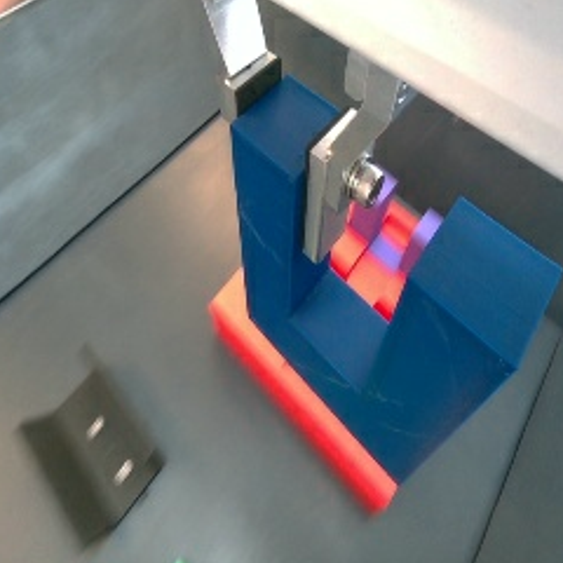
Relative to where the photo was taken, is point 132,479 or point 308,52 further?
point 308,52

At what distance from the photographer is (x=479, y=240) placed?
0.101 metres

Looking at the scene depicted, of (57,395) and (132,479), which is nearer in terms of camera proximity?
(132,479)

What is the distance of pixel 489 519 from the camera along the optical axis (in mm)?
374

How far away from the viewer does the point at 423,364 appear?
0.109m

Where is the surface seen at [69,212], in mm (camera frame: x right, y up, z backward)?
(-287, 70, -482)

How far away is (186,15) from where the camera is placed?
1.852ft

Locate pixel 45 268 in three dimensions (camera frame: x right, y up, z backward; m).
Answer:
(-0.311, 0.013, -0.468)

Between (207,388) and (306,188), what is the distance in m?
0.332

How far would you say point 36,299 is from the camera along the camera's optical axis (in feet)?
1.475

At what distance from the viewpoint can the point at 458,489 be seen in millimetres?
384

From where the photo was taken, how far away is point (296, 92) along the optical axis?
0.420 feet

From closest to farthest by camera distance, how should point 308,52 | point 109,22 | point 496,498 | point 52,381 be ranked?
point 496,498 → point 52,381 → point 109,22 → point 308,52

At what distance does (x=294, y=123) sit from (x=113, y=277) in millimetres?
413

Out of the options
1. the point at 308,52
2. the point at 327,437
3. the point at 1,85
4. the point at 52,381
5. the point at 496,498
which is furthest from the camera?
the point at 308,52

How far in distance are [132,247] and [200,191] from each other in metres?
0.115

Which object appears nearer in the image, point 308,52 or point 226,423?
point 226,423

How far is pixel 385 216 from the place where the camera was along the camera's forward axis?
460 millimetres

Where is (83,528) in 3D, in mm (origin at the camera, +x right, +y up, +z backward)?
(-180, -169, -323)

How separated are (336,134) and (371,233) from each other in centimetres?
33.5

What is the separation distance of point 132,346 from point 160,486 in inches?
5.08

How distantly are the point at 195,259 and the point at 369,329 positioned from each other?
0.360 meters

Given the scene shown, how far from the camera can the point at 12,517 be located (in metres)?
0.352
